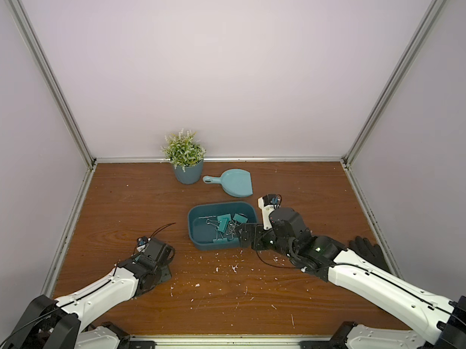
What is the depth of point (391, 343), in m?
0.534
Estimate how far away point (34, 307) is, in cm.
44.5
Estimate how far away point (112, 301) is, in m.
0.550
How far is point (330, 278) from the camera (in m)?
0.540
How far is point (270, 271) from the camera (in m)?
0.906
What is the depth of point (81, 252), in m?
0.951
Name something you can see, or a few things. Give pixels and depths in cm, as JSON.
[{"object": "potted green plant", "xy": [182, 149], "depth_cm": 102.9}]
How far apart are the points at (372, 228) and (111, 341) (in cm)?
96.3
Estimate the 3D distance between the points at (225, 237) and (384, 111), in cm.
76.3
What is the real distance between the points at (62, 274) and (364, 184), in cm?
124.8
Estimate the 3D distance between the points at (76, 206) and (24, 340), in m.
0.773
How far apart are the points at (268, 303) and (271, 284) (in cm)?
6.2
